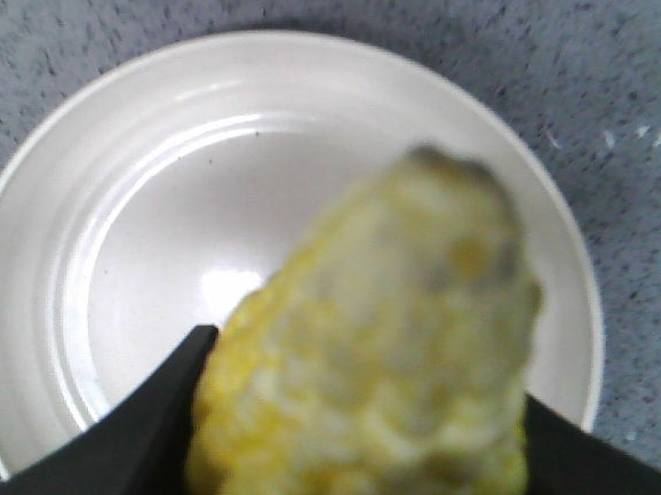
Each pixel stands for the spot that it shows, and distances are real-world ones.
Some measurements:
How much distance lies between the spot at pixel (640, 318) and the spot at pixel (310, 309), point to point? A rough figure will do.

7in.

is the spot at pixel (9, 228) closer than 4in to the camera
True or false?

False.

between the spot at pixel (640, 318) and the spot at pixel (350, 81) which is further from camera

The spot at pixel (640, 318).

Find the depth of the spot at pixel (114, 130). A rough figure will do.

7in.

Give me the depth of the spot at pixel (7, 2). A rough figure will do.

8in.

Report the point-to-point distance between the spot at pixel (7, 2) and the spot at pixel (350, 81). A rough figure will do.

5in.

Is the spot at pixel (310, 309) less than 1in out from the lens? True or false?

False.

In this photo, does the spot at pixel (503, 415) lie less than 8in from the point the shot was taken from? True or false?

True.

